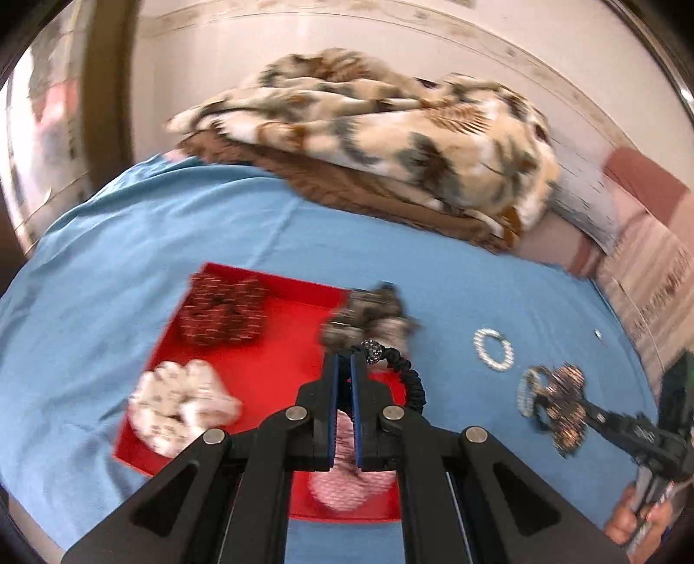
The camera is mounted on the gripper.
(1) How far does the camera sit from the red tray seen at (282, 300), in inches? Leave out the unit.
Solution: 12.2
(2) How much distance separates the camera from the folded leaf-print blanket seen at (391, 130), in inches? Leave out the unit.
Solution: 17.2
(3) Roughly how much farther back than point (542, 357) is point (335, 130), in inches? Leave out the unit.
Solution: 4.2
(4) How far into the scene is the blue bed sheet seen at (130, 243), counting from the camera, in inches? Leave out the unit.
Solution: 12.3
